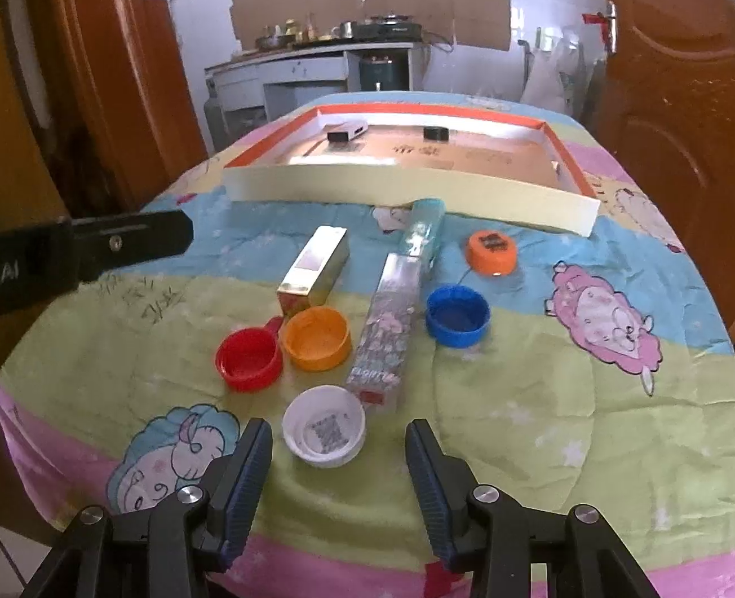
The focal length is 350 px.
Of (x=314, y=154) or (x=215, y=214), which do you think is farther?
(x=314, y=154)

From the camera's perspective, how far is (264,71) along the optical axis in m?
1.58

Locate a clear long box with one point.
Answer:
[393, 317]

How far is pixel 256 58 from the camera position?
1.51 m

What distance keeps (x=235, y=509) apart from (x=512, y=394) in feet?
0.38

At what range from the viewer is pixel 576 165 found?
249 millimetres

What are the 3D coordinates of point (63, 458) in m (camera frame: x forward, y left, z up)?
(0.114, 0.158, -0.079)

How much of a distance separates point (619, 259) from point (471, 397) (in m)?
0.17

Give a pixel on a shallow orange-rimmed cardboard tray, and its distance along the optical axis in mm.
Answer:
(404, 185), 240 mm

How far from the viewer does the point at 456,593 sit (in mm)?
81

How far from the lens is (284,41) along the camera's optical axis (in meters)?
1.51

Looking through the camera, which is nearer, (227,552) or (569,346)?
(227,552)

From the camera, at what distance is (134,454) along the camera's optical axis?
0.12 meters

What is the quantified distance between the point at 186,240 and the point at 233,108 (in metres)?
2.16

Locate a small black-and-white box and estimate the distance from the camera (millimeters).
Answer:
[346, 132], 350 millimeters

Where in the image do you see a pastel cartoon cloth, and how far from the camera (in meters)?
[602,346], 0.151 meters

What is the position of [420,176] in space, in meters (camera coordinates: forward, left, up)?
(0.231, -0.038, 0.085)

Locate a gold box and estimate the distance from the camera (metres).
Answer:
(314, 269), 0.179 metres

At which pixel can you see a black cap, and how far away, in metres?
(435, 132), 0.356 metres

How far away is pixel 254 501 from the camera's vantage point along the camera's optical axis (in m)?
0.09

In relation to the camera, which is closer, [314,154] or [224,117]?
[314,154]

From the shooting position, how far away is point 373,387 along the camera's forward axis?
124 mm

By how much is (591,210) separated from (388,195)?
0.15m
